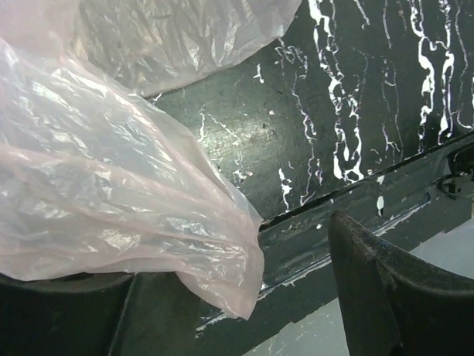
Input: How far in front of the tool tip does the trash bag at (92, 193) sit along the tool axis, ignoring sideways offset? Tell me briefly.
Output: Still 1.5 inches.
Input: Which way must you shift to be aligned with the trash bag at (92, 193): left or right? Tell me briefly.
Output: Confirmed: left.
